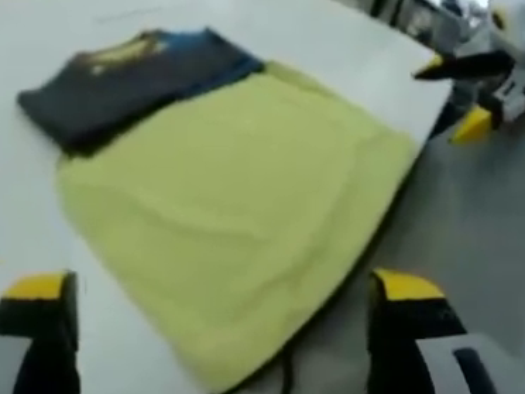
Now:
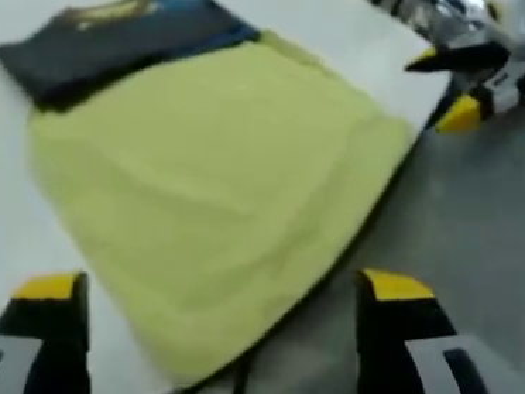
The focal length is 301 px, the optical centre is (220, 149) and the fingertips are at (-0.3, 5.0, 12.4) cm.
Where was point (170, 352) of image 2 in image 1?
[204, 364]
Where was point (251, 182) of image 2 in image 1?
[266, 209]
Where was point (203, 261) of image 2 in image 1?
[228, 284]
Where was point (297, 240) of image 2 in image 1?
[310, 259]
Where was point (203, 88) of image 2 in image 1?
[216, 124]
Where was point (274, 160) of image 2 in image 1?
[286, 186]
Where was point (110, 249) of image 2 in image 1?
[142, 277]
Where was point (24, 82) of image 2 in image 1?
[49, 129]
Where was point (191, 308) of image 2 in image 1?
[218, 325]
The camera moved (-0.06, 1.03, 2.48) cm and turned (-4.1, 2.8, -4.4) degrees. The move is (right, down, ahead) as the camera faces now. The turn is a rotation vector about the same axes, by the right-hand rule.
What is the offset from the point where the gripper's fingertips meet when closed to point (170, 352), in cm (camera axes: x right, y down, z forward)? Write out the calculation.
Same point in image 1: (204, 364)
Lens distortion: too large to triangulate
Depth by eye ≈ 14.1 cm
Right of the camera ≈ -2.9 cm
Down from the camera ≈ 11.5 cm
From the fingertips = (right, down, depth) - fingertips = (-2.9, 11.5, 14.1) - (-0.3, 5.0, 12.4) = (-2.6, 6.5, 1.7) cm
Between the fingers? no
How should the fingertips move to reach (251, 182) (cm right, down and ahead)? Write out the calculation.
Same point in image 1: (266, 209)
Lens distortion: small
With the camera's turn undone = (266, 209) rotated by (4.1, -2.8, 4.4) degrees = (247, 189)
Parallax in y = 189 - 182 = 7 px, too small to triangulate
Depth by eye ≈ 23.5 cm
Right of the camera = (x - centre x) × depth / focal length = (251 - 220) × 23.5 / 301 = 2.4 cm
Down from the camera = (y - centre y) × depth / focal length = (182 - 149) × 23.5 / 301 = 2.6 cm
From the fingertips = (right, down, depth) - fingertips = (2.4, 2.6, 23.5) - (-0.3, 5.0, 12.4) = (2.7, -2.4, 11.1) cm
Between the fingers? no
